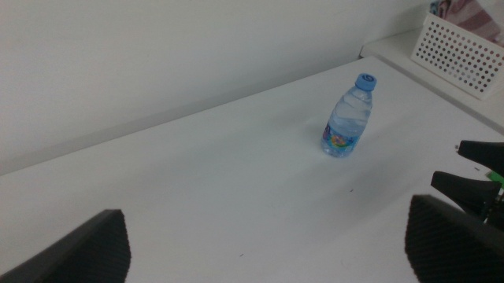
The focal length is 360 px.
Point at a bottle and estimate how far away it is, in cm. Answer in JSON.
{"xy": [347, 123], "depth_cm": 61.4}
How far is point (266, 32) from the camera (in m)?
0.775
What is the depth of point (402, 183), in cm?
64.7
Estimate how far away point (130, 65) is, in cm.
62.5
